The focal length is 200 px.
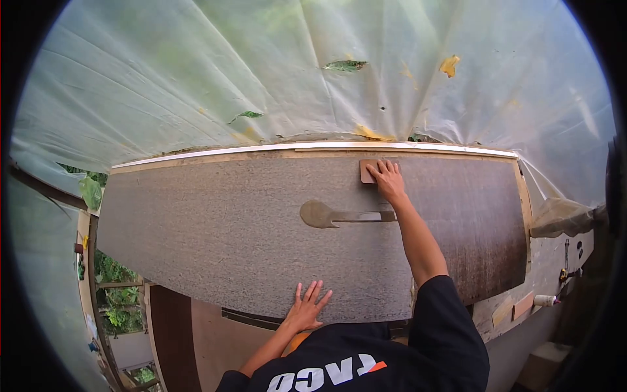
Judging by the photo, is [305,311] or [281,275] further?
[281,275]

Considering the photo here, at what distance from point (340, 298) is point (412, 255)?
27.4cm

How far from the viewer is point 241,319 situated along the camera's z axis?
1206 millimetres

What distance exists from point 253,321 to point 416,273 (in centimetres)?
132.6

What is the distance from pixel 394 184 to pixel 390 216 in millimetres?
153

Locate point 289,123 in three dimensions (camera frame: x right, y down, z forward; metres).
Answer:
(-0.081, -0.201, 0.603)

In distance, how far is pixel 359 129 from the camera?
24.21 inches

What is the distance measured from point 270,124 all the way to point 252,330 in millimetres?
1462

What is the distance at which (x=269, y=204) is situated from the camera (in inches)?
25.80

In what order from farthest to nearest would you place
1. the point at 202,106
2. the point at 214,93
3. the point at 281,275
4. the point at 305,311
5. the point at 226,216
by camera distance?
the point at 226,216, the point at 281,275, the point at 305,311, the point at 202,106, the point at 214,93

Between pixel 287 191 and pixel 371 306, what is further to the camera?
pixel 287 191

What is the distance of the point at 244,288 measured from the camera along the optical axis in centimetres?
56.7

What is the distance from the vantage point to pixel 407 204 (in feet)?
1.577

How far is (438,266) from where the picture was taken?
0.305m

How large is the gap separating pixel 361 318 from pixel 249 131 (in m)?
0.702

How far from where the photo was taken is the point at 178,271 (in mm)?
599

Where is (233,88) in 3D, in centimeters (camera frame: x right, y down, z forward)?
(-19.1, -23.0, 40.0)

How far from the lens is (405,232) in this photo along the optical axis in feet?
1.402

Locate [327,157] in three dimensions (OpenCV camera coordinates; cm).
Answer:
(4.1, -10.2, 68.6)

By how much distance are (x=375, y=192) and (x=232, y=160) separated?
1.752 ft

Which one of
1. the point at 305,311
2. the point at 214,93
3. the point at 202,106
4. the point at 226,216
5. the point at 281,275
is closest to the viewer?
the point at 214,93

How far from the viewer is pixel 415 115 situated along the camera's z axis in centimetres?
48.0

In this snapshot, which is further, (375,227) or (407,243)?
(375,227)
